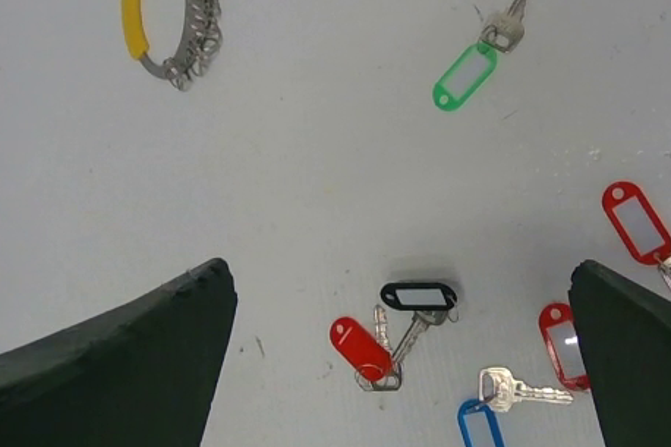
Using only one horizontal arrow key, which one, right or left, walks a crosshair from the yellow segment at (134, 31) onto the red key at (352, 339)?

right

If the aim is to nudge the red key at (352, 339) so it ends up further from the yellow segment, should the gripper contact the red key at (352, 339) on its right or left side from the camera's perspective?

left

